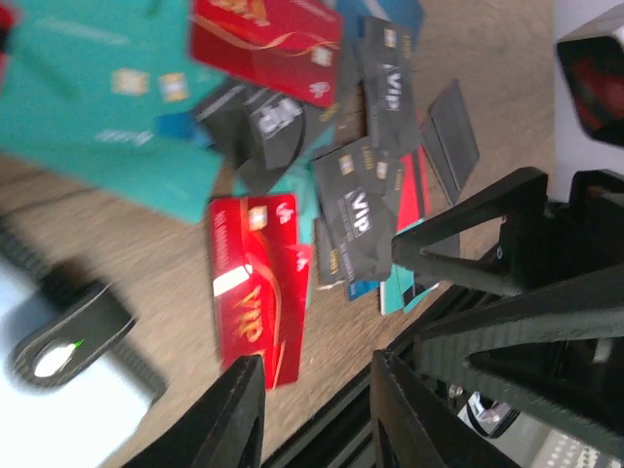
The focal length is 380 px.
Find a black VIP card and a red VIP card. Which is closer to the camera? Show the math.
Black VIP card: at (386, 41), depth ≈ 25.8 cm
Red VIP card: at (278, 44), depth ≈ 19.5 cm
Compare the depths: 19.5 < 25.8
Answer: red VIP card
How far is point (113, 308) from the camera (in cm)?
14.4
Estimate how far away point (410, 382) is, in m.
0.075
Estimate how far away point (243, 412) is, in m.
0.076
